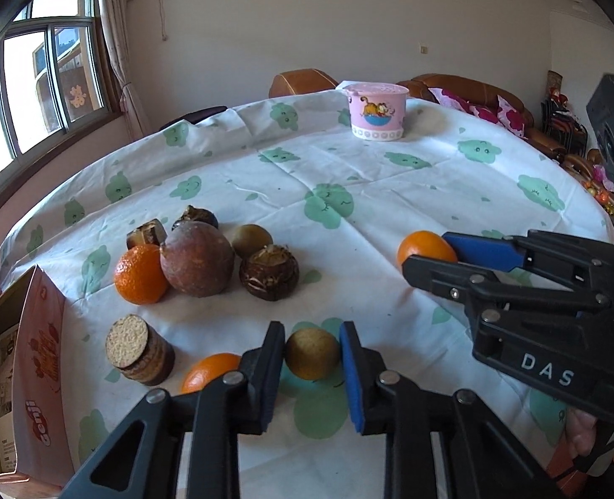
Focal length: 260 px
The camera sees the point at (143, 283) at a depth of 14.3 cm.
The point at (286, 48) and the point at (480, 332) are 256.7 cm apart.
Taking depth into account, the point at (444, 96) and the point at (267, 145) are 220.7 cm apart.
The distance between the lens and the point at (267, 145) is 36.5 cm.
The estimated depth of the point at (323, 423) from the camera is 9.7 cm.
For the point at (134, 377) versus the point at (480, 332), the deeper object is the point at (134, 377).
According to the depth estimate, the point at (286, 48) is 181.2 cm from the camera.
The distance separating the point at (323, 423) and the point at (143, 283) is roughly 13.7 cm.
